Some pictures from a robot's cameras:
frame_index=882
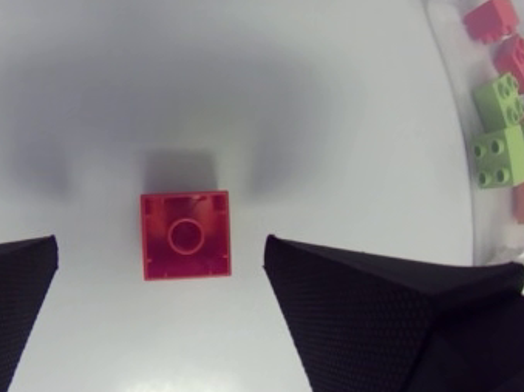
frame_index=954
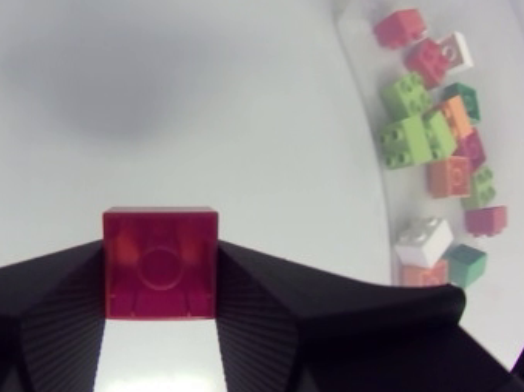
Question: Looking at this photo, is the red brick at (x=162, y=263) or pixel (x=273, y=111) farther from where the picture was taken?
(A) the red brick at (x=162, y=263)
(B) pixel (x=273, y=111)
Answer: B

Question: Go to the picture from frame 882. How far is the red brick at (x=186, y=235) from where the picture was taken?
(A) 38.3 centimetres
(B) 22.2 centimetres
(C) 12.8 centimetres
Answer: C

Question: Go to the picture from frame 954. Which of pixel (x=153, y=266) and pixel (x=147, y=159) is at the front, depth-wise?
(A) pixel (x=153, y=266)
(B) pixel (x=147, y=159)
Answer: A

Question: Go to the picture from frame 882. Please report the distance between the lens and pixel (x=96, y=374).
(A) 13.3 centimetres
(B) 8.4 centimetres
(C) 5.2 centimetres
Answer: A

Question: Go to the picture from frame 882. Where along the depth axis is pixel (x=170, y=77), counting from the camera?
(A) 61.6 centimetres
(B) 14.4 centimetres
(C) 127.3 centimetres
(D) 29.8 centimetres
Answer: B

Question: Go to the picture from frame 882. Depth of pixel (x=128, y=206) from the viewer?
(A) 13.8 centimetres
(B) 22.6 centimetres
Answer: A

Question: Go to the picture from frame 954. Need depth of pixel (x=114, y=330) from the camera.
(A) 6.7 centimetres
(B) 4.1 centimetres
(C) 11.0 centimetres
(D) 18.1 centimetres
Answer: D

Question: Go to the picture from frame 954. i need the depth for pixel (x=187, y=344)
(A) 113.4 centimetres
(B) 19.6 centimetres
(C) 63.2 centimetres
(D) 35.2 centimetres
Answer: B

